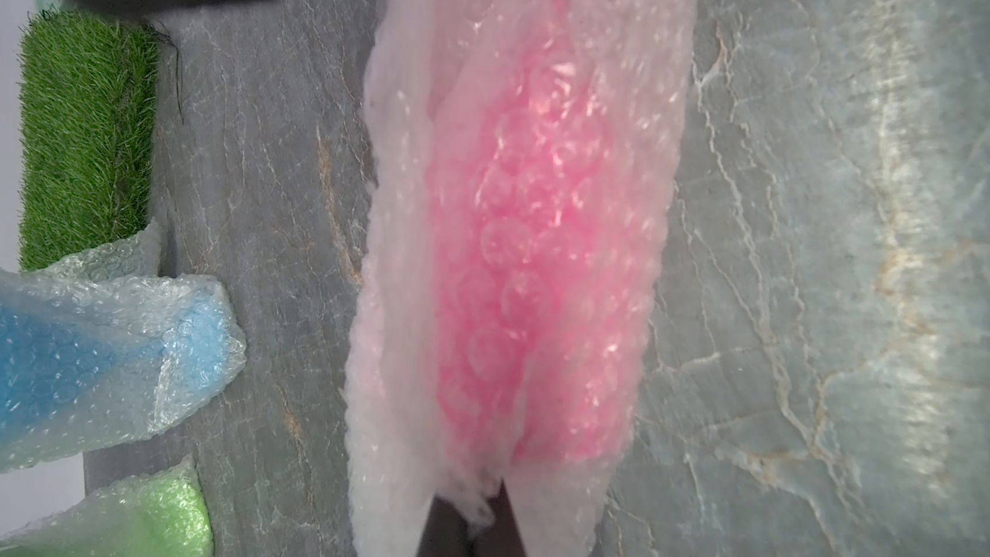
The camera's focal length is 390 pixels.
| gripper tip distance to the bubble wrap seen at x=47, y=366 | 251 millimeters |
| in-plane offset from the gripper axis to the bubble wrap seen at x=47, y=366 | 223 millimeters left, 54 millimeters down |
